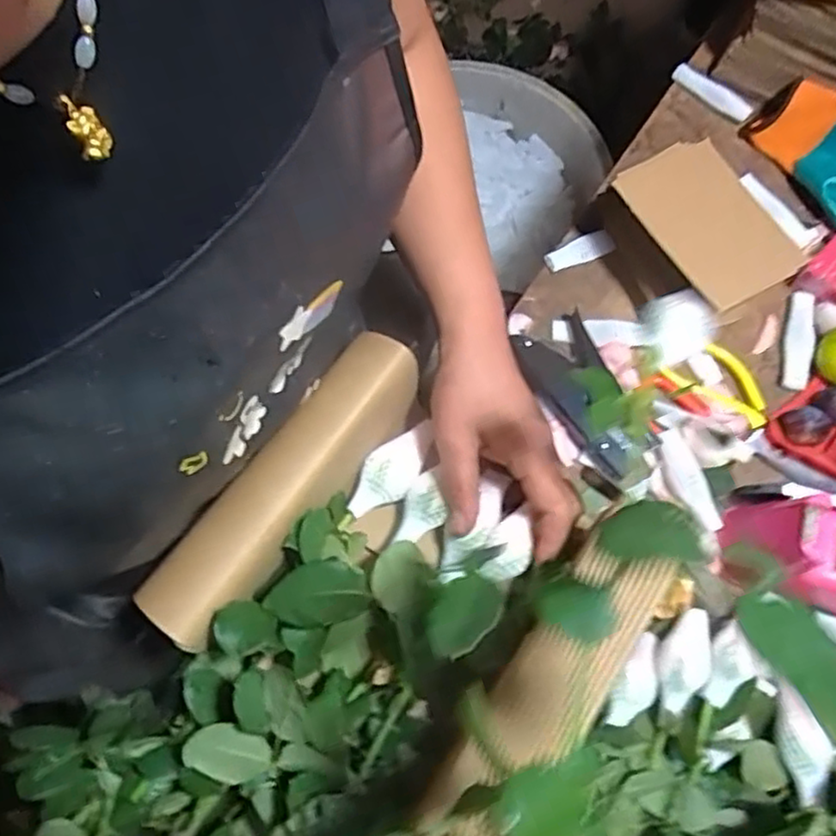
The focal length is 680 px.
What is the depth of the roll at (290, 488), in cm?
42.1
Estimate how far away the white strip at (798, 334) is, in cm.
60.8
